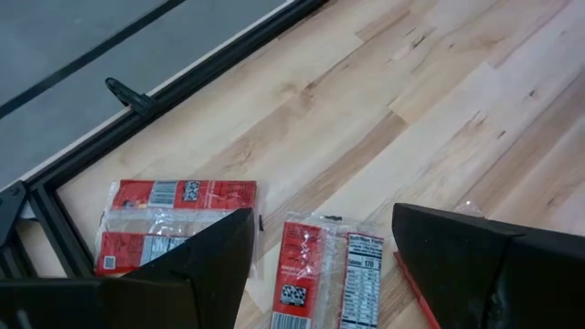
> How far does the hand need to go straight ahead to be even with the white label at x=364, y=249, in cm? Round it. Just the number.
15
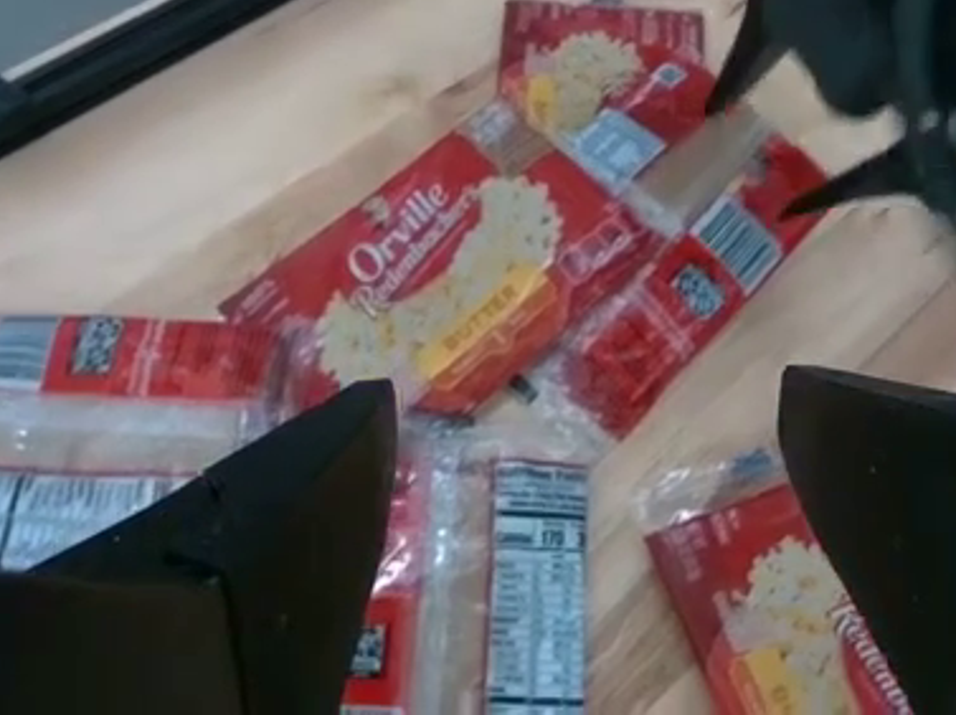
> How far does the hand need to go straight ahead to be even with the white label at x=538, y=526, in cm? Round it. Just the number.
15
